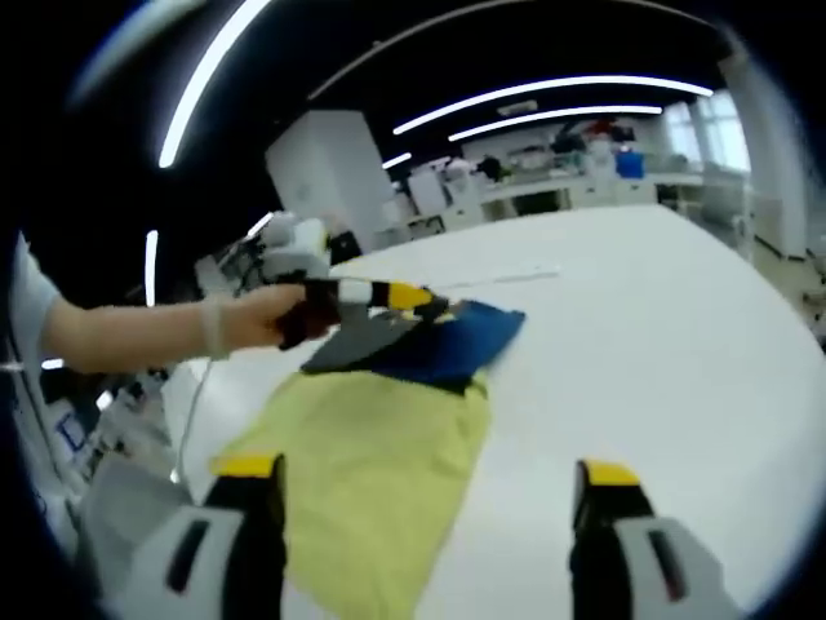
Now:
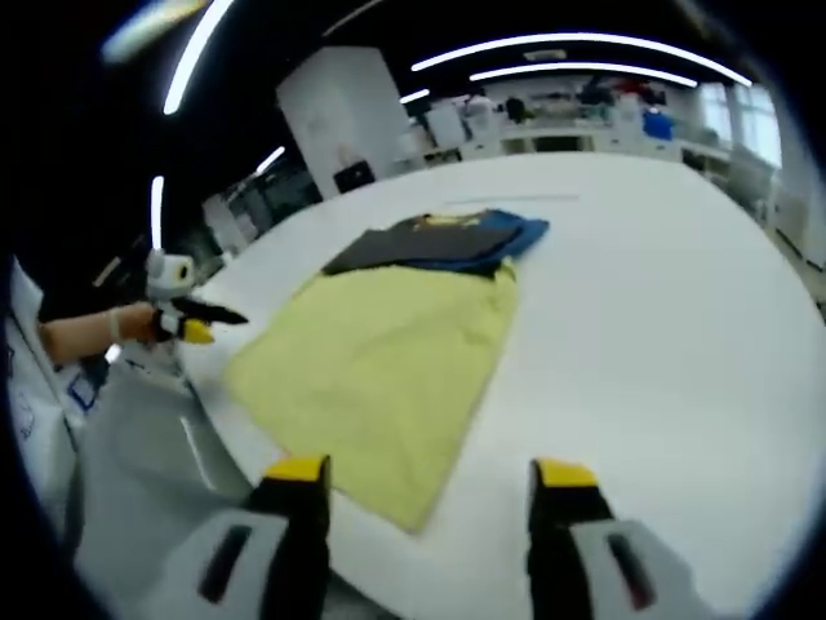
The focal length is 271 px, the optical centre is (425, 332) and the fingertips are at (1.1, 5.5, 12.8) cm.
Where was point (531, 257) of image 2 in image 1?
[504, 361]
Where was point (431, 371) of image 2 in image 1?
[401, 503]
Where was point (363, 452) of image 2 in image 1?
[341, 576]
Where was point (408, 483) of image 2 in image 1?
[382, 607]
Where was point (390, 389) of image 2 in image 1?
[363, 518]
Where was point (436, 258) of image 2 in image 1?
[409, 368]
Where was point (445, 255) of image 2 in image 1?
[418, 364]
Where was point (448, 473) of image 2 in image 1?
[417, 602]
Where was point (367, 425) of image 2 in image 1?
[343, 553]
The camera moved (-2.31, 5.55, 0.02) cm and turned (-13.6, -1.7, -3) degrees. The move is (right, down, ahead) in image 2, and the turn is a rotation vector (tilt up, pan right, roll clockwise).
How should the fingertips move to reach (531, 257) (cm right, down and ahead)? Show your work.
Match in image 1: (504, 361)
Lens distortion: too large to triangulate
Depth ≈ 28.3 cm
Right of the camera ≈ 12.0 cm
Down from the camera ≈ -8.4 cm
From the fingertips = (right, down, depth) - fingertips = (12.0, -8.4, 28.3) - (1.1, 5.5, 12.8) = (10.9, -13.9, 15.5) cm
Between the fingers? no
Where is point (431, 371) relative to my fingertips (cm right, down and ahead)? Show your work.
Match in image 1: (401, 503)
Lens distortion: too large to triangulate
Depth ≈ 20.6 cm
Right of the camera = (x - centre x) * depth / focal length = (431 - 425) * 20.6 / 271 = 0.5 cm
Down from the camera = (y - centre y) * depth / focal length = (371 - 332) * 20.6 / 271 = 3.0 cm
From the fingertips = (right, down, depth) - fingertips = (0.5, 3.0, 20.6) - (1.1, 5.5, 12.8) = (-0.6, -2.5, 7.8) cm
Between the fingers? no
